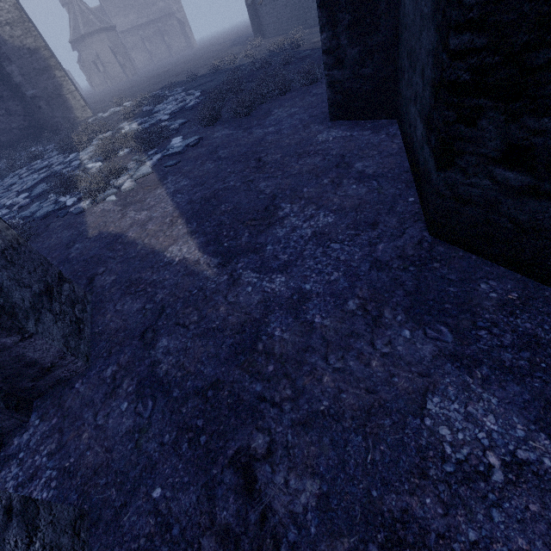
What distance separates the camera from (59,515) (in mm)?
1559

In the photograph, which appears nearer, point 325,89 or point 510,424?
point 510,424

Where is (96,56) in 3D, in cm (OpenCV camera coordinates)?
(-3015, -3698, 4650)

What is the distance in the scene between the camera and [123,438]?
2008 millimetres

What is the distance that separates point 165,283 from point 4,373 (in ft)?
4.92

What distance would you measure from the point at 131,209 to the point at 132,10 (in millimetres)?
79867

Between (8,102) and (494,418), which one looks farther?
(8,102)

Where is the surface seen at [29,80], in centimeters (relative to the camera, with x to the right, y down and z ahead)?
(-1618, -1284, 1814)

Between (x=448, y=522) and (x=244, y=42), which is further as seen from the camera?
(x=244, y=42)

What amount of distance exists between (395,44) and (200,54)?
4412 cm

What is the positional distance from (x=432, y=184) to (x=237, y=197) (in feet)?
8.93

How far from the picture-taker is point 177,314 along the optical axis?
276cm

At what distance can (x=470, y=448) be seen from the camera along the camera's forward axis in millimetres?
1423

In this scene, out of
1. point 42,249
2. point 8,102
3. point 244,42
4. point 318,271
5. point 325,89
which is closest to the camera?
point 318,271

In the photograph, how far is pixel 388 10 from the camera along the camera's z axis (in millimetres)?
3672

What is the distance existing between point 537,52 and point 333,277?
1.77 m

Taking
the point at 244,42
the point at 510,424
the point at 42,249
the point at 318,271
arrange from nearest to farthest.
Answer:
1. the point at 510,424
2. the point at 318,271
3. the point at 42,249
4. the point at 244,42

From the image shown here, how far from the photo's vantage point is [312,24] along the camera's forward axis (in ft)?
62.8

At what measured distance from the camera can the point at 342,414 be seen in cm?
171

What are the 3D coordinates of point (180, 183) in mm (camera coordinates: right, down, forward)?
(-1830, -1764, 5301)

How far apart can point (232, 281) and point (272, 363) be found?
107cm

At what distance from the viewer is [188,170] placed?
570 centimetres

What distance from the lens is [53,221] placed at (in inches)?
232
